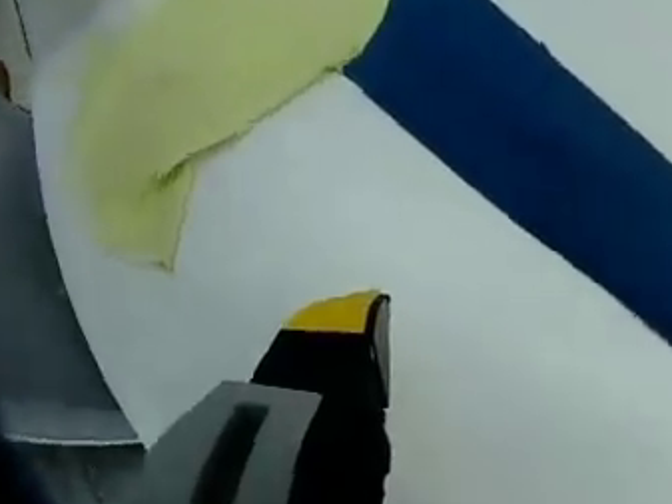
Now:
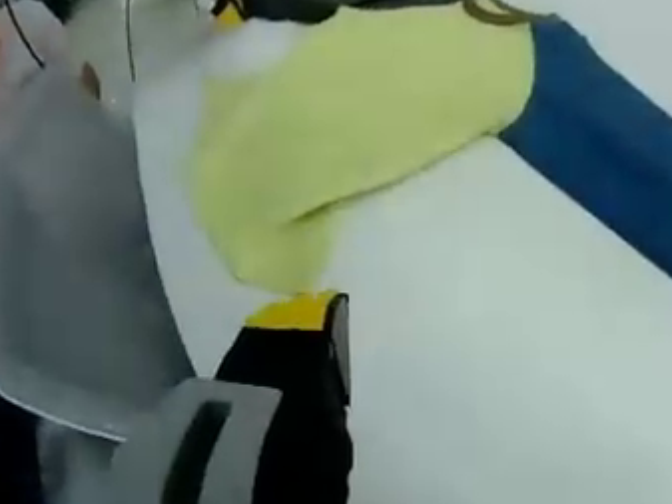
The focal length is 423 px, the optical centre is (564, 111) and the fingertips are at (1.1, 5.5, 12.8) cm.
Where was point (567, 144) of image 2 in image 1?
[417, 74]
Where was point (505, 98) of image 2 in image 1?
[357, 27]
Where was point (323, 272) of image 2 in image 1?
[181, 234]
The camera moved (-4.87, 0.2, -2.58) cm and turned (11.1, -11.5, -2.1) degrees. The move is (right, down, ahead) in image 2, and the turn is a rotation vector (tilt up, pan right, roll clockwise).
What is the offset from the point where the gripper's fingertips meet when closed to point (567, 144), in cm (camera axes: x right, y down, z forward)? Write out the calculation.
Match in image 1: (417, 74)
Lens distortion: too large to triangulate
Depth by eye ≈ 33.3 cm
Right of the camera = (x - centre x) · depth / focal length = (567 - 564) · 33.3 / 423 = 0.2 cm
Down from the camera = (y - centre y) · depth / focal length = (144 - 111) · 33.3 / 423 = 2.6 cm
From the fingertips = (right, down, depth) - fingertips = (0.2, 2.6, 33.3) - (1.1, 5.5, 12.8) = (-0.9, -2.9, 20.5) cm
Between the fingers? no
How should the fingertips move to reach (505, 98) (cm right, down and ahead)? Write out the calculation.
Match in image 1: (357, 27)
Lens distortion: too large to triangulate
Depth by eye ≈ 37.4 cm
Right of the camera = (x - centre x) · depth / focal length = (505 - 564) · 37.4 / 423 = -5.2 cm
Down from the camera = (y - centre y) · depth / focal length = (98 - 111) · 37.4 / 423 = -1.1 cm
From the fingertips = (right, down, depth) - fingertips = (-5.2, -1.1, 37.4) - (1.1, 5.5, 12.8) = (-6.3, -6.6, 24.6) cm
Between the fingers? no
